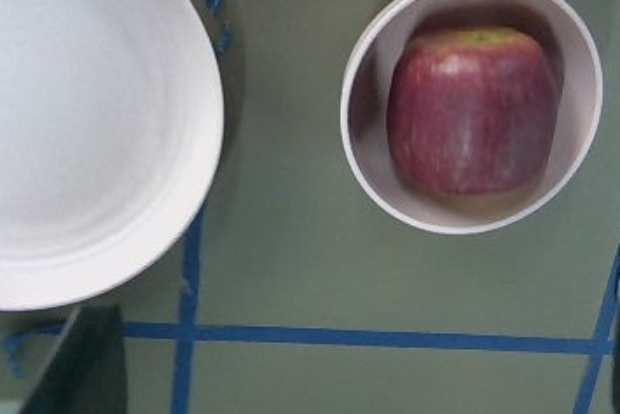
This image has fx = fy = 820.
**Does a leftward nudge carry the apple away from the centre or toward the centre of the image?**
Toward the centre.

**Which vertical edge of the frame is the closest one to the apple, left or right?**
Right.

